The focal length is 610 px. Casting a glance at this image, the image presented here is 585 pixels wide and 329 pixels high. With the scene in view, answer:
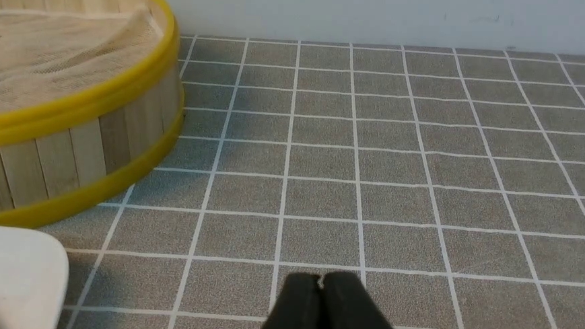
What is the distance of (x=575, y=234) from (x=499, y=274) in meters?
0.069

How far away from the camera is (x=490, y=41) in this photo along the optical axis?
580 millimetres

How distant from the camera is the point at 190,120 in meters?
0.462

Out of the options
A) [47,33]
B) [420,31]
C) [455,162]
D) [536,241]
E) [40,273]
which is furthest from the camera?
[420,31]

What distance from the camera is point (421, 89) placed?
51.9 centimetres

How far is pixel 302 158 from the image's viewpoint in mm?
428

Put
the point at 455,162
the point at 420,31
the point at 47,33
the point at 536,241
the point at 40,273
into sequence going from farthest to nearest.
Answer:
the point at 420,31
the point at 47,33
the point at 455,162
the point at 536,241
the point at 40,273

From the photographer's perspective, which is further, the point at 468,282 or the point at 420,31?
the point at 420,31

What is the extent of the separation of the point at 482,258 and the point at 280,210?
0.123 metres

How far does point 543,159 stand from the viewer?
17.36 inches

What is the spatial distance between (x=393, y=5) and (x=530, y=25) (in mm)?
131

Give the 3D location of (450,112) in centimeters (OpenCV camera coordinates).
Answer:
(12.8, -4.2, 49.1)

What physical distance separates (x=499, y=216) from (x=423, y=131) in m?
0.104

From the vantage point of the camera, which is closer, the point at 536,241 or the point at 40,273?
the point at 40,273

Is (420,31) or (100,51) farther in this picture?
(420,31)

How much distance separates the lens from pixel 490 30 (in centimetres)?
57.2

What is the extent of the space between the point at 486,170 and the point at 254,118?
174 mm

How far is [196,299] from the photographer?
1.042 ft

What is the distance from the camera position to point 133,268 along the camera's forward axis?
0.334 meters

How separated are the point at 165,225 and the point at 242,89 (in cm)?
17.6

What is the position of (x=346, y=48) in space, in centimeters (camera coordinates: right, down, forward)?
(5.1, -11.1, 58.1)

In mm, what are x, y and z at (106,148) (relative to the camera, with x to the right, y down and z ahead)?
(-110, -10, 362)

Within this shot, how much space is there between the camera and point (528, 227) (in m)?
0.378
